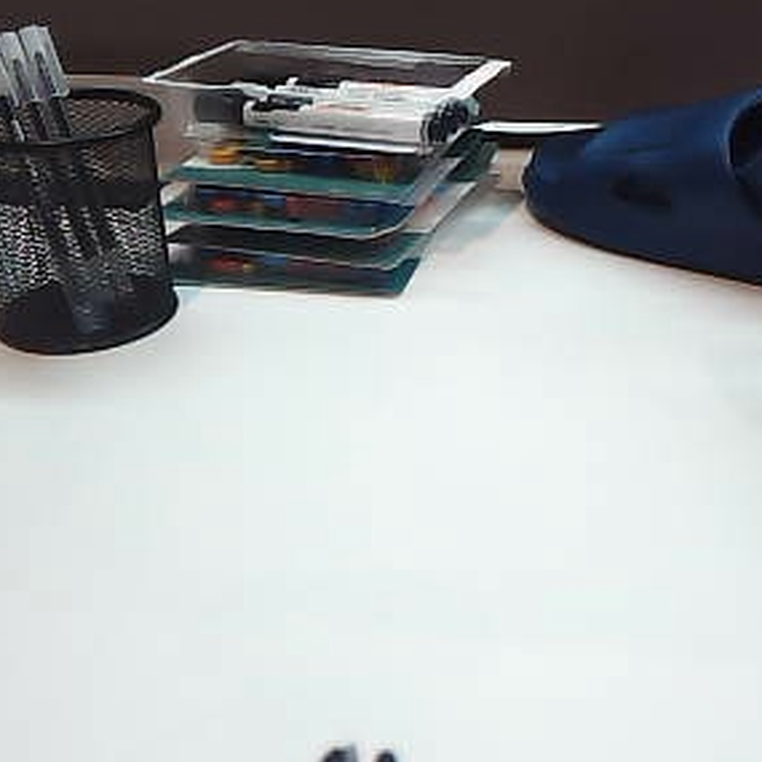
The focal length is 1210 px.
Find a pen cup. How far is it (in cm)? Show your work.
Location: (68, 204)
Edges: (54, 138), (84, 350)
Size in the image = √((84 - 54)² + (350 - 138)²) = 214 px
Real size ≈ 9.6 cm
Distance from the camera = focal length × real size / size in the image = 1210 × 9.6 / 214 = 54.3 cm
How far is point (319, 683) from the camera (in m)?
0.351
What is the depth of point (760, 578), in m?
0.389
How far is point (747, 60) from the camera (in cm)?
74.3
